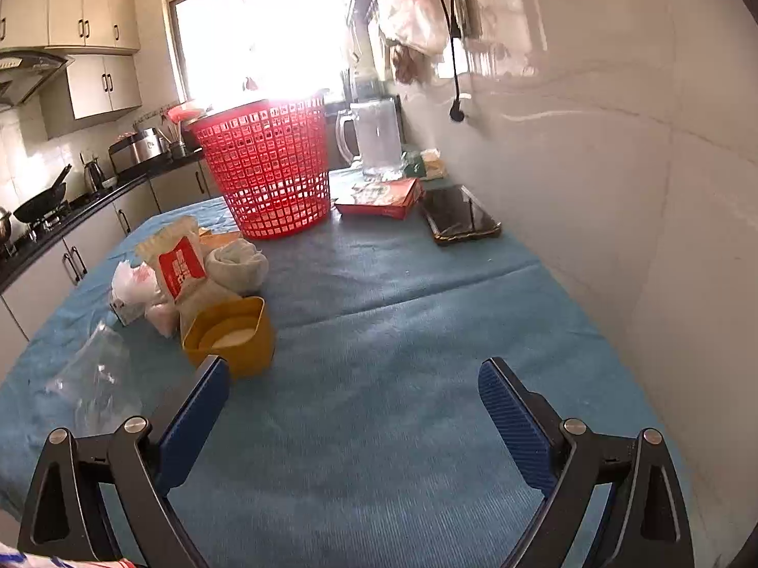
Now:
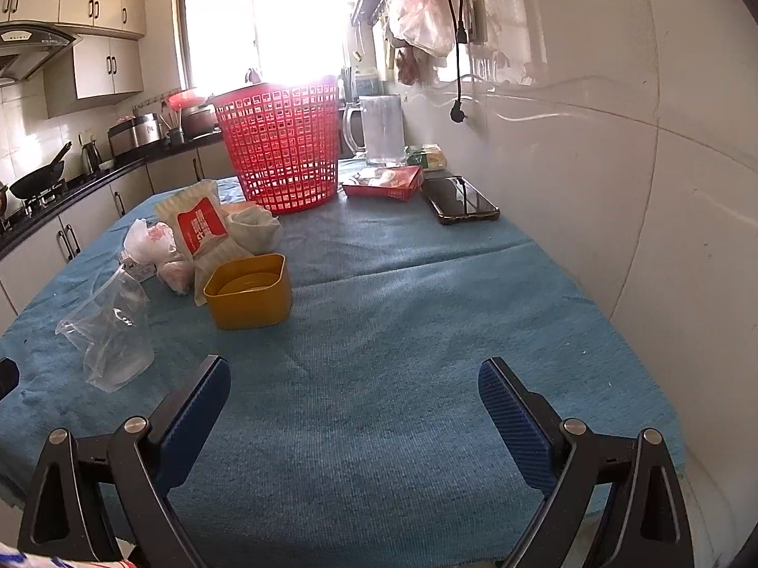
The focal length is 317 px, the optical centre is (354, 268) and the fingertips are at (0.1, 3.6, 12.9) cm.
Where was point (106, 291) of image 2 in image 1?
[93, 342]
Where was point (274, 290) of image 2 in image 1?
[251, 343]
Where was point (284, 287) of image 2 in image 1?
[263, 337]
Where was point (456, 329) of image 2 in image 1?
[446, 381]
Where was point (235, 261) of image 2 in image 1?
[215, 306]
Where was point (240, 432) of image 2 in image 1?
[217, 494]
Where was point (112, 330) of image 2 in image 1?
[98, 387]
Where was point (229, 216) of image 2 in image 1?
[211, 253]
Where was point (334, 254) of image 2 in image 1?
[322, 288]
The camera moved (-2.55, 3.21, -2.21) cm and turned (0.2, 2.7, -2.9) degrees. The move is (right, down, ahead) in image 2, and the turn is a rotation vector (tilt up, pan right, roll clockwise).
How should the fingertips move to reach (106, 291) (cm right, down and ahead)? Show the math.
Same point in image 1: (93, 342)
Lens distortion: too large to triangulate
Estimated depth ~ 17.8 cm
Right of the camera ~ -18.1 cm
Down from the camera ~ 1.7 cm
Offset = (right, down, depth) - fingertips = (-18.1, 1.7, 17.8) - (0.1, 3.6, 12.9) = (-18.2, -1.9, 4.9) cm
Between the fingers? no
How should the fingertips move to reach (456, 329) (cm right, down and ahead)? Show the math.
Same point in image 1: (446, 381)
Lens distortion: too large to triangulate
Estimated depth ~ 20.7 cm
Right of the camera ~ 7.0 cm
Down from the camera ~ 4.2 cm
Offset = (right, down, depth) - fingertips = (7.0, 4.2, 20.7) - (0.1, 3.6, 12.9) = (6.9, 0.6, 7.8) cm
Between the fingers? no
